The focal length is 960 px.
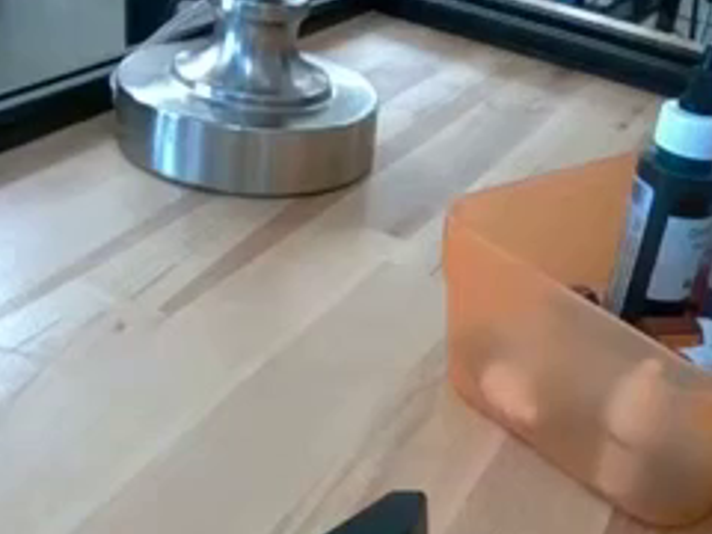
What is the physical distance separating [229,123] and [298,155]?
3.4 cm

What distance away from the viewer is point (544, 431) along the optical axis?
1.094 ft

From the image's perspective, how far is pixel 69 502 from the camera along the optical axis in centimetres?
31.0

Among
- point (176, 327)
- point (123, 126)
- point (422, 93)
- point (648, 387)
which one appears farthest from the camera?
point (422, 93)

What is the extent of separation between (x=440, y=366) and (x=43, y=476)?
6.01 inches

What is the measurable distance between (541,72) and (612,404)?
51.8cm

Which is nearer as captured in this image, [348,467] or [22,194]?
[348,467]

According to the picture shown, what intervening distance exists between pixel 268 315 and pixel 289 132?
4.17 inches

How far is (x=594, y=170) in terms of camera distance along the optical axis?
38.4 centimetres

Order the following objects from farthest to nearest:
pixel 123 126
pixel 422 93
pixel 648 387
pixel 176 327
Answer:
1. pixel 422 93
2. pixel 123 126
3. pixel 176 327
4. pixel 648 387

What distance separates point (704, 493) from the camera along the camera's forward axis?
302 millimetres

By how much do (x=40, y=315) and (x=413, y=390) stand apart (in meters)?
0.149

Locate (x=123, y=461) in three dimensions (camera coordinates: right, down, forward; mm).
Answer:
(-75, 65, 330)

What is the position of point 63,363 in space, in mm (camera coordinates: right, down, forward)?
(-105, 37, 378)

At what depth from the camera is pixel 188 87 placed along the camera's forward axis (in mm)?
505

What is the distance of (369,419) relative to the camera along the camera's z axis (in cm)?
35.7

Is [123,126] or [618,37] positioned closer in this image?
[123,126]

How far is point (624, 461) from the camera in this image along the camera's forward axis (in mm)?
305

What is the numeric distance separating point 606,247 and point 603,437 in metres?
0.125

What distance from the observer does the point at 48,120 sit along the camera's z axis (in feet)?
1.743

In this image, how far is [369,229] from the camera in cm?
48.9

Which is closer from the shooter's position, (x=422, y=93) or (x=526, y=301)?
(x=526, y=301)

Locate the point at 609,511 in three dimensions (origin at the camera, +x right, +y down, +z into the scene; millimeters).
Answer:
(87, 84, 318)
